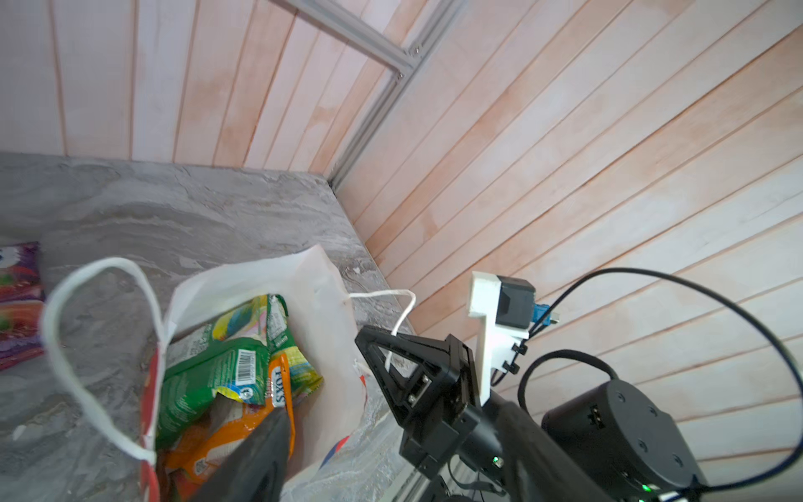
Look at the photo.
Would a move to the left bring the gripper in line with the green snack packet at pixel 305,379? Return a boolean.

true

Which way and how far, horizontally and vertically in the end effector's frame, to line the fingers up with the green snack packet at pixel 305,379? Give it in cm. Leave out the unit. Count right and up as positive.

(-10.2, -18.4)

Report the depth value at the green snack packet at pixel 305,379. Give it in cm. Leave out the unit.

33.7

